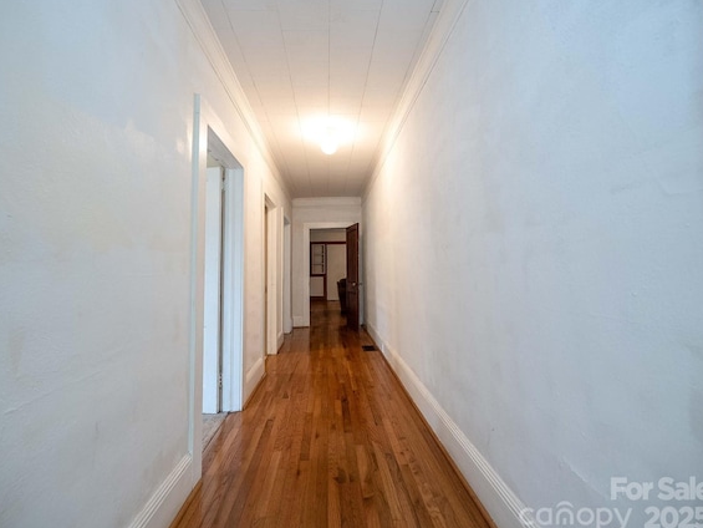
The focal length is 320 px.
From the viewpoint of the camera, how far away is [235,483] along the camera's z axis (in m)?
1.74

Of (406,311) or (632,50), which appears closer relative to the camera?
(632,50)

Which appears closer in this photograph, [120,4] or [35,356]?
[35,356]

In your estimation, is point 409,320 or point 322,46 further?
point 409,320

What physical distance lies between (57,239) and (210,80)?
1578 millimetres

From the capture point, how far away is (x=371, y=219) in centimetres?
525

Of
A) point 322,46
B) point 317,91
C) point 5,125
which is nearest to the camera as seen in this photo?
point 5,125

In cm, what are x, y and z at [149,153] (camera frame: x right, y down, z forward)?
(-82, -45, 125)

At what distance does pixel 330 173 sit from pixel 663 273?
4.60 m

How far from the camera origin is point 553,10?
995mm

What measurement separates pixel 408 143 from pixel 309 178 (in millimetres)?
2703

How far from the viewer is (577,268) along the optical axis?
3.09ft

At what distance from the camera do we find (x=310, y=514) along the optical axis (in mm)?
1516

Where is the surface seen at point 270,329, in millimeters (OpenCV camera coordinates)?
(-1087, 857, 4276)

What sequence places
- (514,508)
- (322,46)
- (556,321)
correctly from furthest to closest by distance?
(322,46) > (514,508) > (556,321)

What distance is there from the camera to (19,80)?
69 cm

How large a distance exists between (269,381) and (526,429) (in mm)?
2686

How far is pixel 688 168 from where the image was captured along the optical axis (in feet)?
2.15

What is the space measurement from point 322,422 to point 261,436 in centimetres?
45

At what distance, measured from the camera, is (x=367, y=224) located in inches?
225

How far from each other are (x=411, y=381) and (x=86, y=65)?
2.81m

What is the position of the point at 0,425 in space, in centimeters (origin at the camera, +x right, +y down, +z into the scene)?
(-76, 35, 68)

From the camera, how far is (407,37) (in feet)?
6.58
